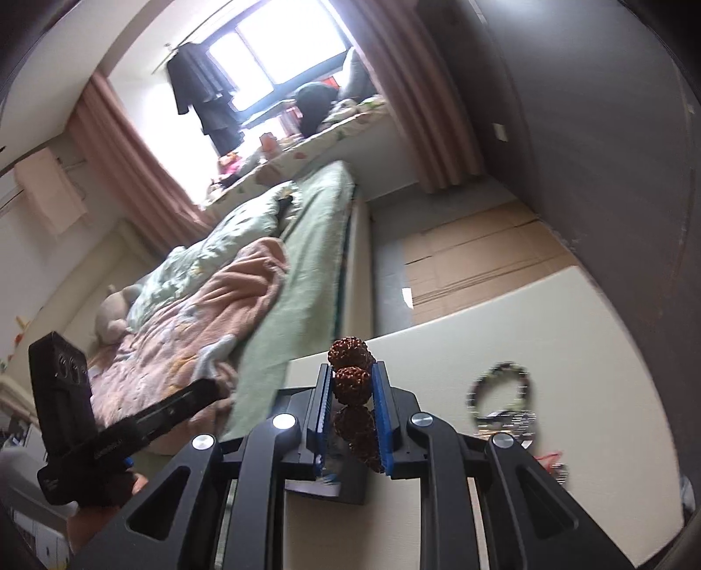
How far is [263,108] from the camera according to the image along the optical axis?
2.141 metres

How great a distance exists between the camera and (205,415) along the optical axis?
36.6 cm

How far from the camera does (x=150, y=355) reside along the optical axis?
1.827 ft

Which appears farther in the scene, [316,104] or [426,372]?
[316,104]

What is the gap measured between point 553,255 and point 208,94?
2440 mm

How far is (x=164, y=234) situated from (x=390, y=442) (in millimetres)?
2520

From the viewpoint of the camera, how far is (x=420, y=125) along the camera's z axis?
1247 mm

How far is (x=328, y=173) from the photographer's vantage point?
4.339 feet

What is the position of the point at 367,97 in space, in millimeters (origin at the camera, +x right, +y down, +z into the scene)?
(119, -1330, 1420)

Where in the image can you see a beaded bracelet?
(498,385)

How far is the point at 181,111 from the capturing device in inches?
56.48

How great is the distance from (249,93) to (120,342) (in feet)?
8.300

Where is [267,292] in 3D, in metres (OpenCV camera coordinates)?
(-0.190, -0.014, 0.608)

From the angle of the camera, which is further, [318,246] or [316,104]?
[316,104]

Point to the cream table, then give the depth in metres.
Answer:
(569, 351), 0.208 metres

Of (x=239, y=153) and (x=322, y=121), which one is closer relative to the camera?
(x=322, y=121)

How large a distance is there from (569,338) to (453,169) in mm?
1492

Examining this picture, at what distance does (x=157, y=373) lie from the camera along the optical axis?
45.2cm

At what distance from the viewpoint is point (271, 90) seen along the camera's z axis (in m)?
2.014

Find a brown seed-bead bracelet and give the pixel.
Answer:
(350, 373)
